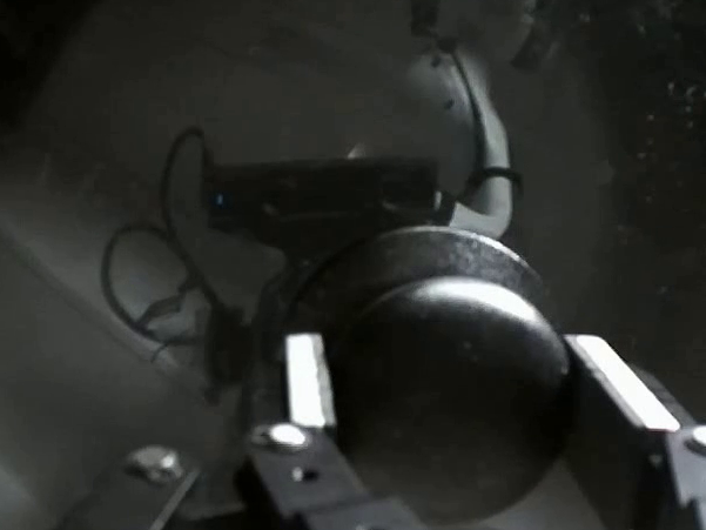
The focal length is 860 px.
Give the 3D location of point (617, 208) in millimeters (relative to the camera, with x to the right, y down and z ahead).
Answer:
(65, -14, 220)

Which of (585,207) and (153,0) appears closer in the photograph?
(153,0)

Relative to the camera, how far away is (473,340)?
159mm

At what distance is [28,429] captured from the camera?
8.28 inches

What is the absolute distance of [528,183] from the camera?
216 millimetres

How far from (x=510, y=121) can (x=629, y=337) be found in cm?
6.5

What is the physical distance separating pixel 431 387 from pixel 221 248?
0.072 m

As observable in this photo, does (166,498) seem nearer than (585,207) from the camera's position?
Yes

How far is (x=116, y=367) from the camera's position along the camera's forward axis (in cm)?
21.0

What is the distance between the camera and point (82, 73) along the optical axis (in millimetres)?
194

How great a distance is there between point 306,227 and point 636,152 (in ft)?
0.272

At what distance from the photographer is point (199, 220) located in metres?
0.205

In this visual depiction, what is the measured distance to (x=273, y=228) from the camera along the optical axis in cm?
20.8

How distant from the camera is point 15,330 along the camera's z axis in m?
0.205

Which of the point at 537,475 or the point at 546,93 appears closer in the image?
the point at 537,475

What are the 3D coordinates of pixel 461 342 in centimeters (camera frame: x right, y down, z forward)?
(1.9, 1.4, 15.9)

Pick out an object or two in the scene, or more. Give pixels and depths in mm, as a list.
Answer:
- dark round knob [456, 413]: 159 mm

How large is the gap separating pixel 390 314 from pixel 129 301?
0.078m
